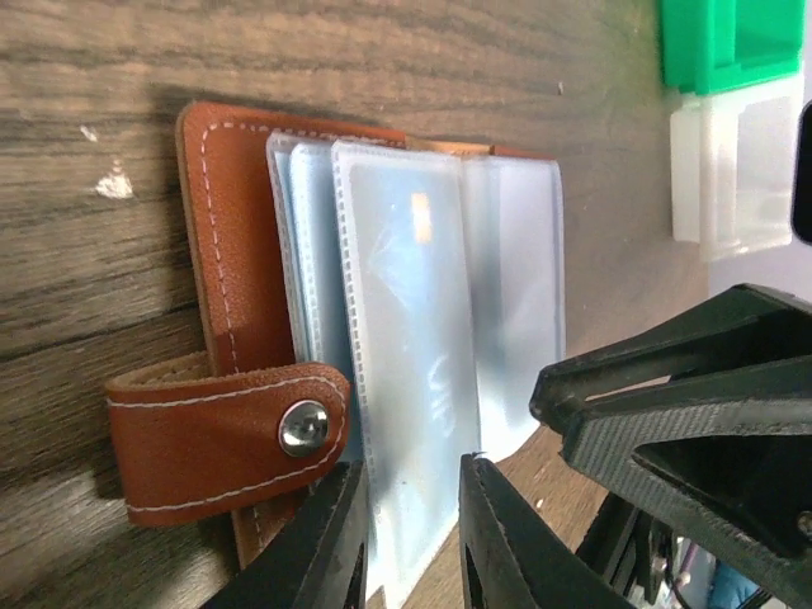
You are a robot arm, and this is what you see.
Operator: you're the gripper. is the green bin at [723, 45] less than 20cm from your fingertips? Reply YES or NO.
Robot: NO
